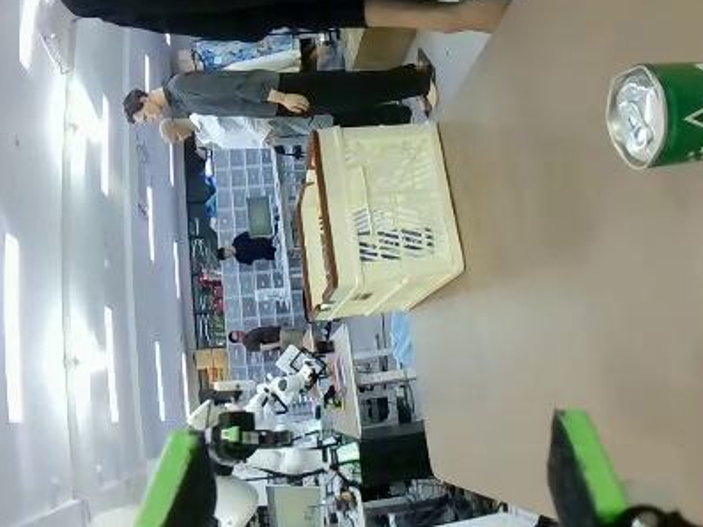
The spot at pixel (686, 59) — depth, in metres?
0.433 metres

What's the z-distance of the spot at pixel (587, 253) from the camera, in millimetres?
658 millimetres

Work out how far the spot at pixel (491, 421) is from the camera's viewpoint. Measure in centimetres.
100.1 centimetres

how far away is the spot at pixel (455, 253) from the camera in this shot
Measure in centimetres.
100.6 centimetres

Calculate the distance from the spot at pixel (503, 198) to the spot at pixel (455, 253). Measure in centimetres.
16.0 centimetres

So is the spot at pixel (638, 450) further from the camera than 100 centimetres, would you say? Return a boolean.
False

